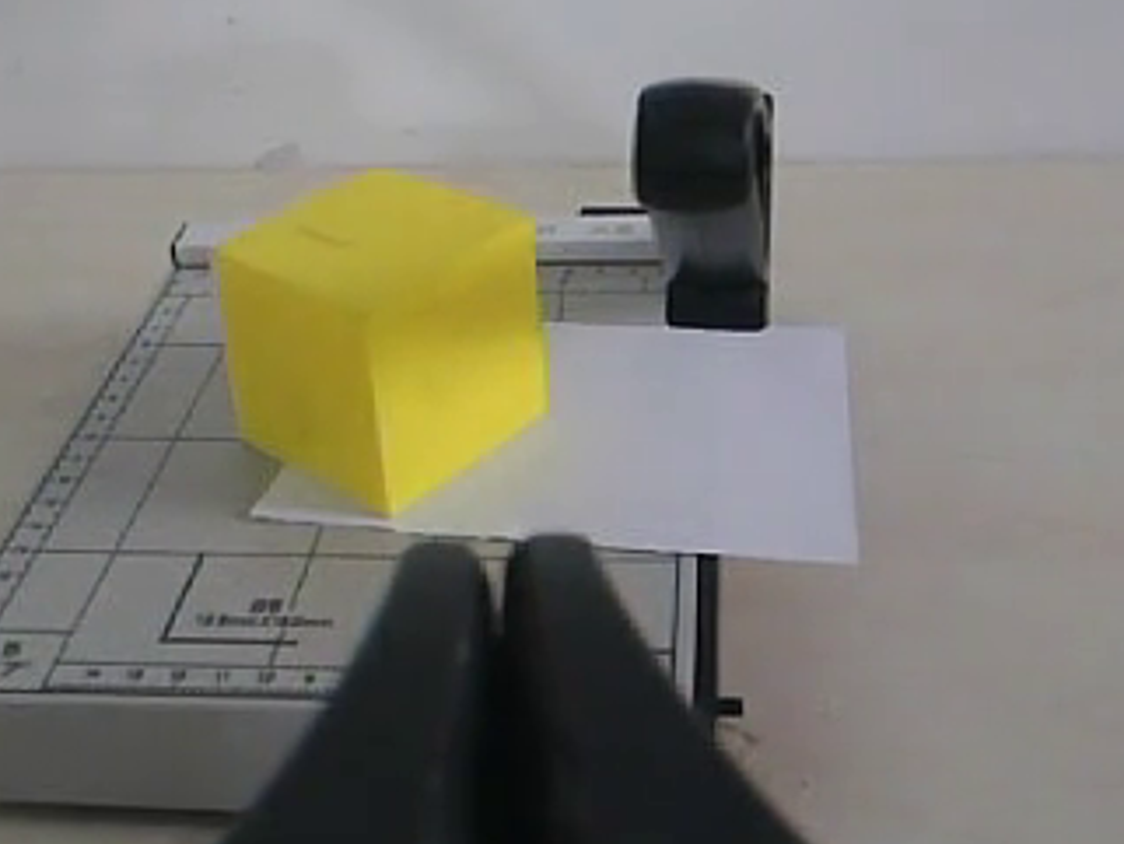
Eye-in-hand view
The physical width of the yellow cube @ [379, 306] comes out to 8.1 centimeters.
